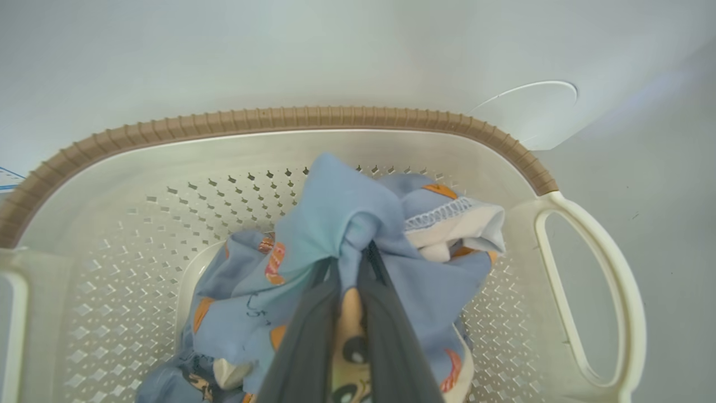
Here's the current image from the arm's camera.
Estimate how far from the lens the surface at [514, 200] is.
=> 16 cm
Estimate how far from the lens the surface at [399, 162] is.
=> 17 cm
Estimate how far from the lens the surface at [52, 341] is.
=> 12 cm
Estimate how far from the lens the surface at [320, 112] is.
=> 15 cm
Estimate how far from the lens the surface at [174, 347] is.
=> 20 cm
Estimate how far from the lens the surface at [380, 163] is.
=> 18 cm
Guess how far the surface at [453, 79] is from the lens.
=> 16 cm
